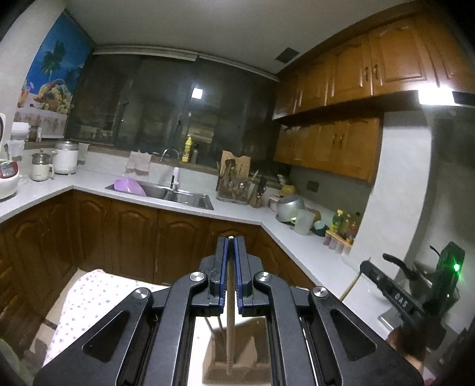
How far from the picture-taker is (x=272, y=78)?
5.675 feet

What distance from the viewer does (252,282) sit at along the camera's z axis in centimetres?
7.5

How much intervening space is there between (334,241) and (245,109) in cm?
153.8

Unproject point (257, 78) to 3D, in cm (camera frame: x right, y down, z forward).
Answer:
(32.6, -131.7, 174.3)

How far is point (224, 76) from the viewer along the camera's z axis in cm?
168.3

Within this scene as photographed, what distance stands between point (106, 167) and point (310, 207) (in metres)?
1.965

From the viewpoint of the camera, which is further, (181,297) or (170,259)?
(170,259)

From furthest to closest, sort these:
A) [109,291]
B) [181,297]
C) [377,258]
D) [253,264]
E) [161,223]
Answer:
1. [161,223]
2. [377,258]
3. [109,291]
4. [253,264]
5. [181,297]

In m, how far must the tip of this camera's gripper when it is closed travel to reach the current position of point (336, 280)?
0.765

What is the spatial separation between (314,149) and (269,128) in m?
0.784

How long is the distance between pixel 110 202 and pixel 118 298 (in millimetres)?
864

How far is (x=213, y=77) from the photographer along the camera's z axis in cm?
166.6

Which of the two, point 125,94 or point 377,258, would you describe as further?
point 125,94

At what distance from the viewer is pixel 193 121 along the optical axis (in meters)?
1.727

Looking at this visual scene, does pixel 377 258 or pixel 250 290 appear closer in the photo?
pixel 250 290

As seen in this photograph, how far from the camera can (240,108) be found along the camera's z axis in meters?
1.793

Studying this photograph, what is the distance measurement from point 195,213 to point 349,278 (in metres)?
0.978

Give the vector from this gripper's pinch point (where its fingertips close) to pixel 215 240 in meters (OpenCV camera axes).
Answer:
(-0.095, 0.289, 1.133)

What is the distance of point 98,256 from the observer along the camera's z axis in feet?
3.624

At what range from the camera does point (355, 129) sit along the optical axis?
850mm

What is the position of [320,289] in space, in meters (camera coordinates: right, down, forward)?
(0.039, 0.040, 0.063)

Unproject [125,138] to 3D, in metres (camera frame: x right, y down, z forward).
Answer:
(-1.055, -0.578, 1.611)

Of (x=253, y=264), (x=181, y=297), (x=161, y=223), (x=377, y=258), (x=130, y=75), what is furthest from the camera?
(x=130, y=75)

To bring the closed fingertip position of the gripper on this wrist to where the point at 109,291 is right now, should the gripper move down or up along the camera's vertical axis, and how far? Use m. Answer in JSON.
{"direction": "down", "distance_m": 0.238}

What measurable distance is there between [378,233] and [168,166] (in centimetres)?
165.3

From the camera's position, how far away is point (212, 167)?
172.1 centimetres

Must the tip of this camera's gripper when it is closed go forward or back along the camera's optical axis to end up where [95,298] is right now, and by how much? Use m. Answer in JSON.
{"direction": "forward", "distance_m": 0.204}
